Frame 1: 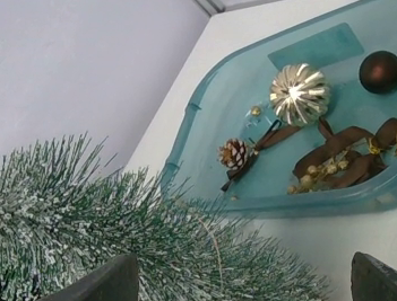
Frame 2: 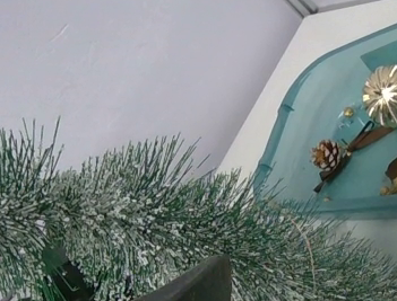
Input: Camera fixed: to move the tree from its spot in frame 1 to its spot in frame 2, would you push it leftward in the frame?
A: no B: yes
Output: A
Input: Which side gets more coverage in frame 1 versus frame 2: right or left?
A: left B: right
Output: B
